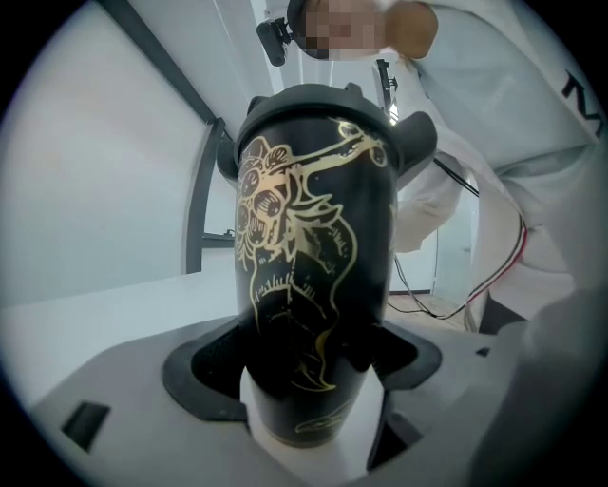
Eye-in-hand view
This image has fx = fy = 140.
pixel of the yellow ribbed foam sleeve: yellow ribbed foam sleeve not visible
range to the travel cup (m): 0.07
